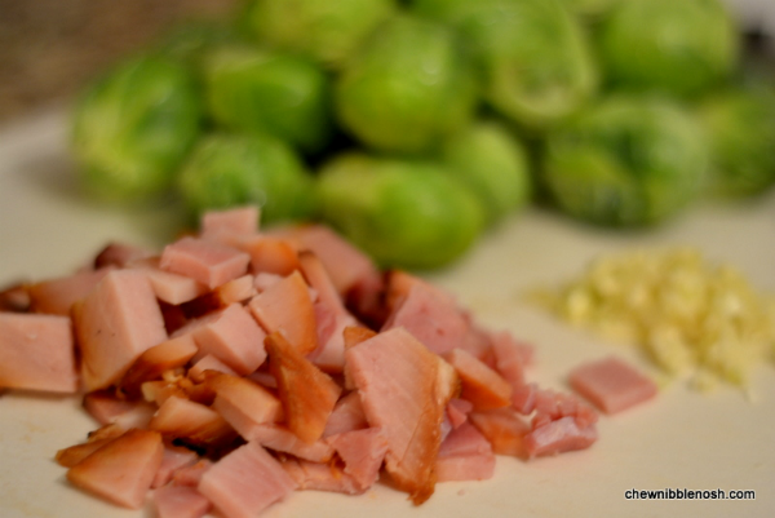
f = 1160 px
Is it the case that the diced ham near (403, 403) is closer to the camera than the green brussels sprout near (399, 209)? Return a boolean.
True
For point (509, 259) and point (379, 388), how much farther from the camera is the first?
~7.4 centimetres.
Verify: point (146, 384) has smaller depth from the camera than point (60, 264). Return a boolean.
True
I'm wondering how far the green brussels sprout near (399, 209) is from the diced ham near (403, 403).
~6.3 centimetres.
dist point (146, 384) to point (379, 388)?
~3.7 centimetres.
